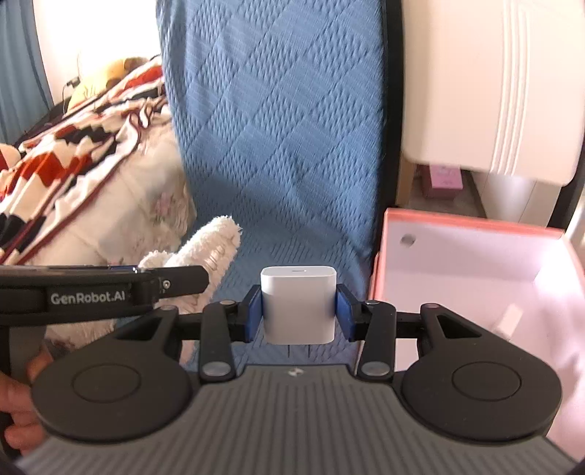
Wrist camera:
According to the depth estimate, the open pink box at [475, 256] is 33 centimetres from the camera.
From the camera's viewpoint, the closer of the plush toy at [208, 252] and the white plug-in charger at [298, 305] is the white plug-in charger.
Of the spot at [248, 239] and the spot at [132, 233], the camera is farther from the spot at [248, 239].
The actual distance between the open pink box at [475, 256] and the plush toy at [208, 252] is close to 36 centimetres.
